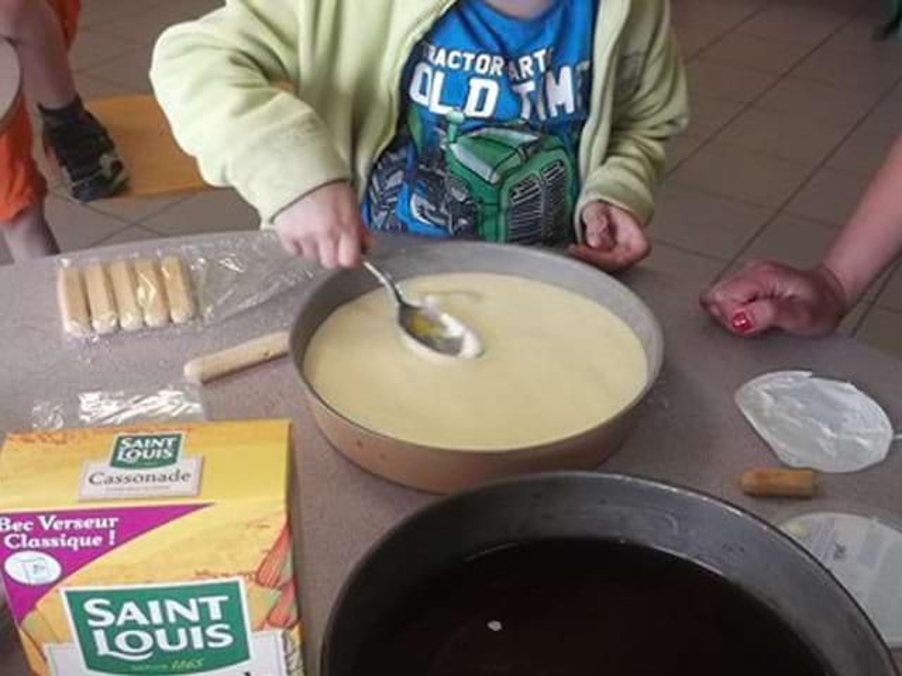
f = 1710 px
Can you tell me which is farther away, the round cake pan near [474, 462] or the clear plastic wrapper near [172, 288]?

The clear plastic wrapper.

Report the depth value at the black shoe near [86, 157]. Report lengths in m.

2.667 m.

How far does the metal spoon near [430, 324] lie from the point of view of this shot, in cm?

133.3 cm.

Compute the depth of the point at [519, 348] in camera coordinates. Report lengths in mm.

1318 mm.

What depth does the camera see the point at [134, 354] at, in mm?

1323 mm.

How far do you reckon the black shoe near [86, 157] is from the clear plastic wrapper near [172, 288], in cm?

136.7 cm.

